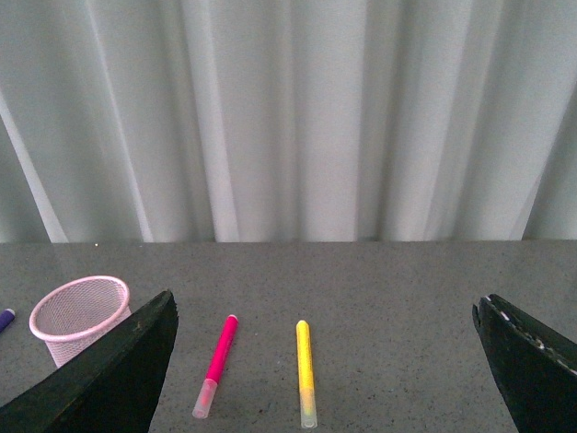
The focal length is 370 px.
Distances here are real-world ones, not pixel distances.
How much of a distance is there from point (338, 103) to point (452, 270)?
31.1 cm

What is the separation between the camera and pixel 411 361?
415mm

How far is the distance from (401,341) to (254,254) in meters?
0.276

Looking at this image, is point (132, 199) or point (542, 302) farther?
point (132, 199)

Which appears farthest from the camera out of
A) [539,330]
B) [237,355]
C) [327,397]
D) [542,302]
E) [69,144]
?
[69,144]

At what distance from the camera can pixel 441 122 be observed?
55.0 cm

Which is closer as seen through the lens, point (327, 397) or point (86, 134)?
point (327, 397)

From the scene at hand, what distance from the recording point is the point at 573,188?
24.18 inches

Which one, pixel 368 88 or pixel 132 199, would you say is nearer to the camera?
pixel 368 88

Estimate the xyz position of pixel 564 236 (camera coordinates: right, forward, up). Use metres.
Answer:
(0.503, 0.657, -0.036)

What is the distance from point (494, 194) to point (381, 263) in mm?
237

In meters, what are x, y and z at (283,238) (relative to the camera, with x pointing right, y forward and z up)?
(-0.009, 0.698, -0.041)

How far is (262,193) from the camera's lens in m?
0.628

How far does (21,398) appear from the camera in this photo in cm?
6.2

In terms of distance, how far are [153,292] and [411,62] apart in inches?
19.96

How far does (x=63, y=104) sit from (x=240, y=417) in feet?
1.715

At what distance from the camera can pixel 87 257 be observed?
2.017 ft

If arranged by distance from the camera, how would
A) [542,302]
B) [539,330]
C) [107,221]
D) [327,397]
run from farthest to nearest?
1. [107,221]
2. [542,302]
3. [327,397]
4. [539,330]

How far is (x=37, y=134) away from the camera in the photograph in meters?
0.568

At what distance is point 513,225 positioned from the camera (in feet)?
2.100

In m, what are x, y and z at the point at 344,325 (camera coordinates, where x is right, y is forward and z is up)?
(0.072, 0.468, -0.140)

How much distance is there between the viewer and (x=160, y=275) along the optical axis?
569 millimetres

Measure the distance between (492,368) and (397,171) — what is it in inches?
22.11
